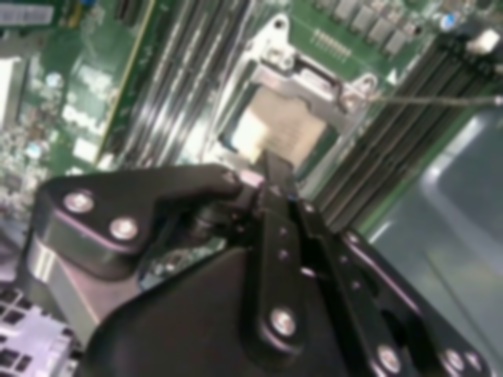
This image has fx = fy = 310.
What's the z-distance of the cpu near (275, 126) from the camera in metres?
0.174 m
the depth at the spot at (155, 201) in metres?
0.086 m
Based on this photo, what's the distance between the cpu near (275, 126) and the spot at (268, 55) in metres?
0.037 m
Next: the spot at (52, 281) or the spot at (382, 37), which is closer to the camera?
the spot at (52, 281)
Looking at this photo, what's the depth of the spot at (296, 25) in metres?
0.156 m
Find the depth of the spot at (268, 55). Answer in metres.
0.158 m
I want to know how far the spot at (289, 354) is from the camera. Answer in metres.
0.060 m
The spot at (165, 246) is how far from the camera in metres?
0.101 m
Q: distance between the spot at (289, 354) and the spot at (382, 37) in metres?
0.152 m
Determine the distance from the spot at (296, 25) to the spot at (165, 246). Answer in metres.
0.126 m
